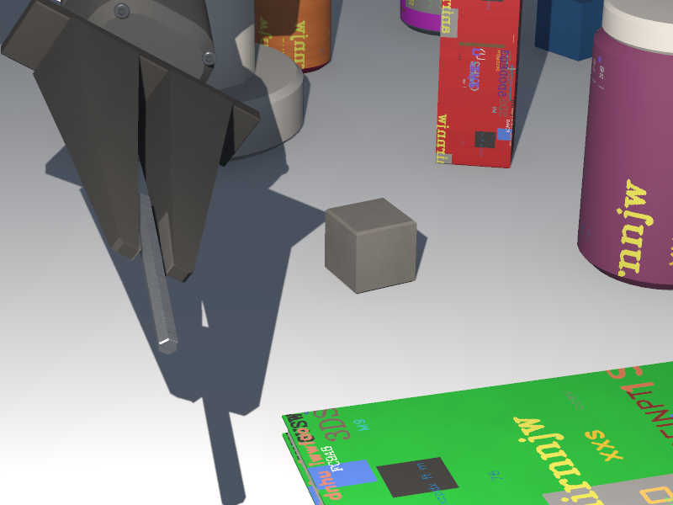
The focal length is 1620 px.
The direct distance between the cube located at <370, 245> and point <586, 93> works out to 32.4 cm.
From the lens, the cube located at <370, 245> is about 78.0 cm away.
The distance of point <326, 62> from point <536, 249> is about 30.1 cm.
